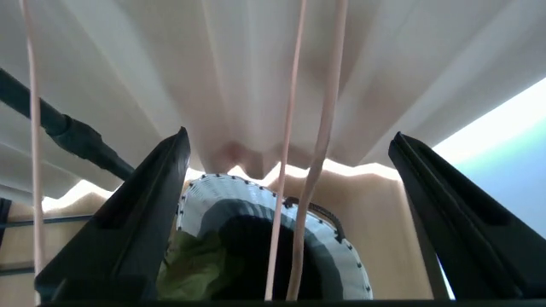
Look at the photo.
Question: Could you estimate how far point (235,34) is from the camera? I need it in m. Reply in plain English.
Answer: Close to 0.467 m.

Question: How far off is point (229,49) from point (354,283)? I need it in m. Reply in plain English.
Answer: Estimated: 0.554 m.

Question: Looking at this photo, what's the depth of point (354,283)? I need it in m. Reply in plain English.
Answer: It's 0.612 m away.

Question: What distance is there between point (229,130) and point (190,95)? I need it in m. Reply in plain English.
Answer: Close to 0.211 m.

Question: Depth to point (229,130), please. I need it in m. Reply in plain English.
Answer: It's roughly 0.806 m from the lens.

